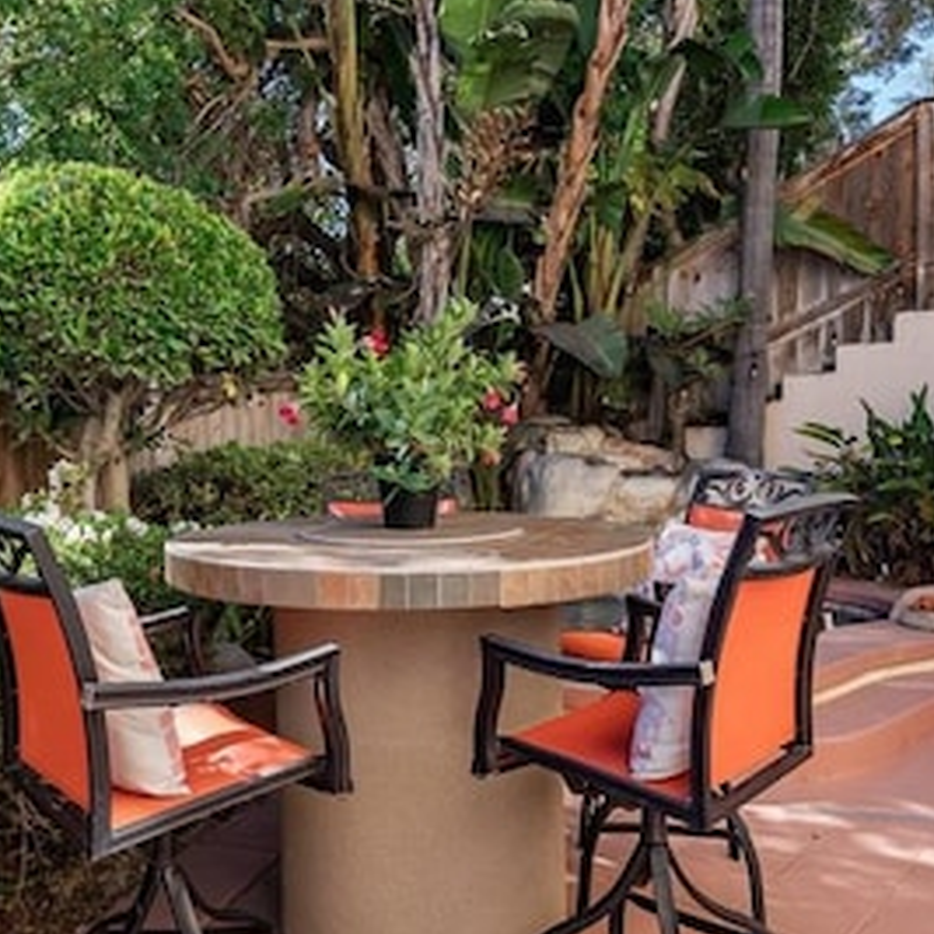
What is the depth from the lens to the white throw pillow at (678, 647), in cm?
178.4
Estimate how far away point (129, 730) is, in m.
1.734
